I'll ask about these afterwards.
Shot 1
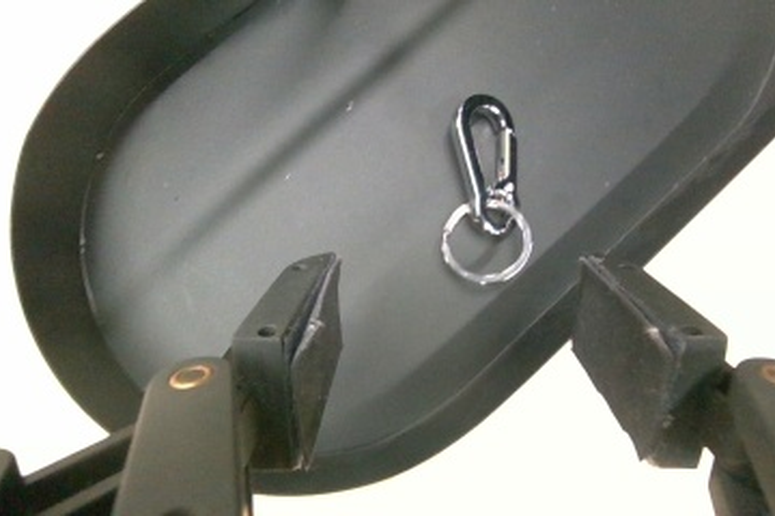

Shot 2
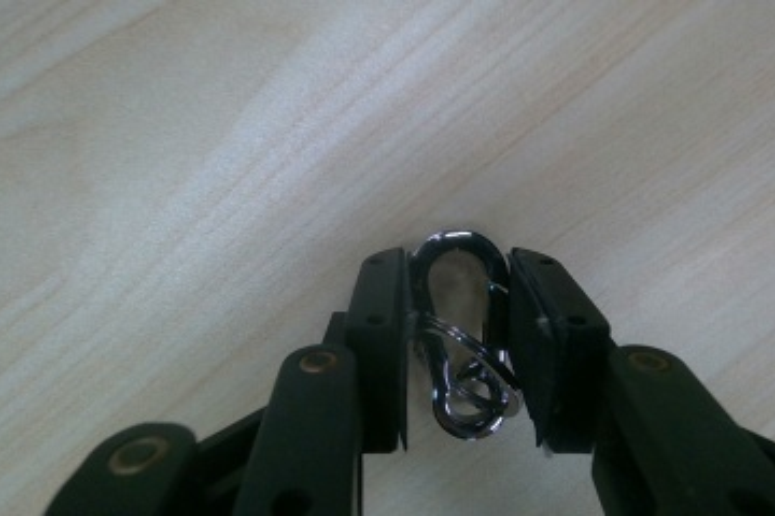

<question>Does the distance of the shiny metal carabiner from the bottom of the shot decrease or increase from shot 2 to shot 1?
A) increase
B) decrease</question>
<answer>A</answer>
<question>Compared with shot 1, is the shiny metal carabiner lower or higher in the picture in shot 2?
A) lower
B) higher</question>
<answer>A</answer>
